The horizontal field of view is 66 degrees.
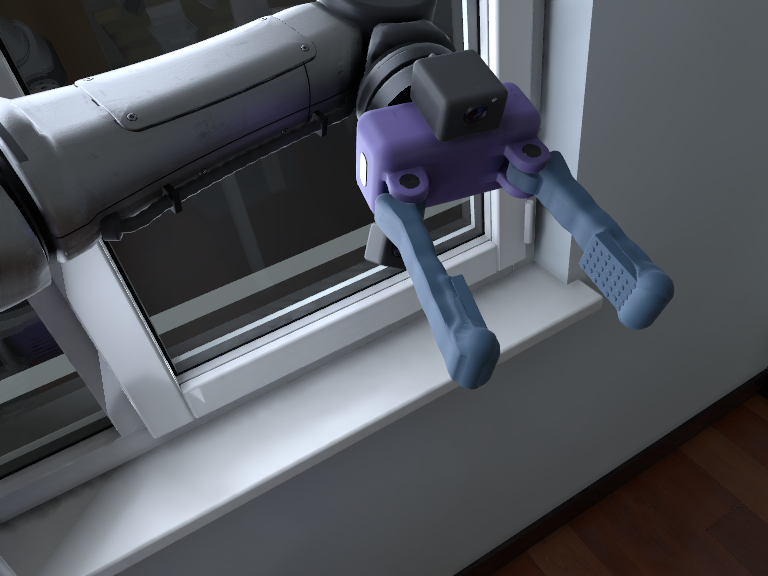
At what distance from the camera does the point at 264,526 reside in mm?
970

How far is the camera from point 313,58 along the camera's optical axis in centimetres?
29.5

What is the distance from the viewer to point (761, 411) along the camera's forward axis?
1.798 m

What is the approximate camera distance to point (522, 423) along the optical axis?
1.221 meters

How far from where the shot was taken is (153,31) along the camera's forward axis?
82.37 inches

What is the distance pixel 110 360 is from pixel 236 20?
1839 mm

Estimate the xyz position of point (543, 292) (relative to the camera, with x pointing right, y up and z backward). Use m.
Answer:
(0.277, -0.008, -1.031)

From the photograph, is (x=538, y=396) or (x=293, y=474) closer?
(x=293, y=474)

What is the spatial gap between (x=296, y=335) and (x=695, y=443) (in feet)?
4.631

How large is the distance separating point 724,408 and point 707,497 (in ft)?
0.940

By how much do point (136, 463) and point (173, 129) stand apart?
744mm

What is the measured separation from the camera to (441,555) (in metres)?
1.359

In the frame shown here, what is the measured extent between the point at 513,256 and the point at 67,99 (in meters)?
0.859

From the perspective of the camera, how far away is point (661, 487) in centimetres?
165.6

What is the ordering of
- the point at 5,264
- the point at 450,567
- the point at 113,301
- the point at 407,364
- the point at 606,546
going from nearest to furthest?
the point at 5,264 → the point at 113,301 → the point at 407,364 → the point at 450,567 → the point at 606,546

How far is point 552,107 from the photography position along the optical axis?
34.83 inches

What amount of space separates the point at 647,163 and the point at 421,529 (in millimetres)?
840

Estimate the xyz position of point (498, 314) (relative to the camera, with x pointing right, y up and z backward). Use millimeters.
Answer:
(194, -45, -1004)

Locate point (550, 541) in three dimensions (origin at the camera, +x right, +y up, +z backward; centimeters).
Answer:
(44.4, -67.6, -158.1)

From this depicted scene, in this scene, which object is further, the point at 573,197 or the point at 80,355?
the point at 80,355

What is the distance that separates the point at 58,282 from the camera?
65.7 centimetres

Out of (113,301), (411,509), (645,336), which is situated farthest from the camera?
(645,336)

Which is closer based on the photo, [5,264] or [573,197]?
[5,264]
